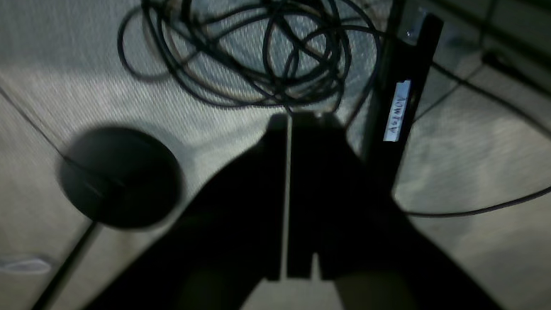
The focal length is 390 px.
1. What depth does the camera see point (x=69, y=84) at (cm)? Roughly is fine. Return JSON.
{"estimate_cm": 23}
2. What depth does the camera see point (x=516, y=162) at (cm)? Roughly is fine. Return JSON.
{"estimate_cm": 22}
3. What depth does the camera see point (x=145, y=98) at (cm)? Roughly is fine. Return JSON.
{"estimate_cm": 23}
